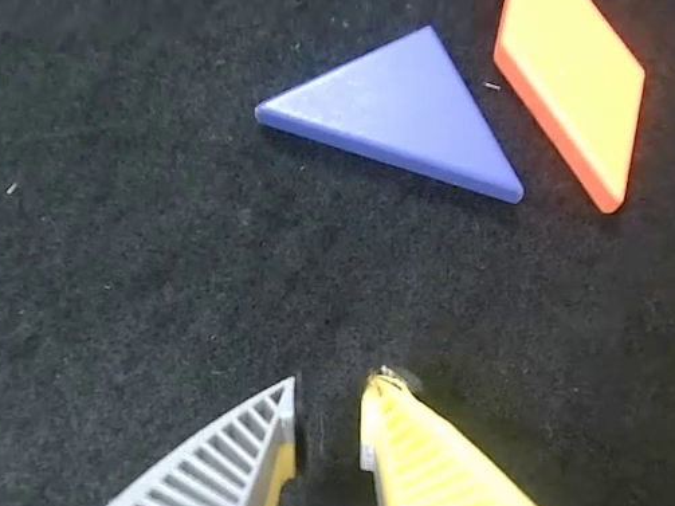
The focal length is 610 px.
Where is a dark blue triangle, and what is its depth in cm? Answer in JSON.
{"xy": [396, 106], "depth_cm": 14.1}
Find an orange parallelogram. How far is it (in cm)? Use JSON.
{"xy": [561, 55], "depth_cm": 14.2}
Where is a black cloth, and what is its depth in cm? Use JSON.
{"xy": [179, 257], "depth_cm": 14.7}
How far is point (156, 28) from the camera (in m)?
0.156
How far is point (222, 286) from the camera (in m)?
0.145
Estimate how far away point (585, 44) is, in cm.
14.2
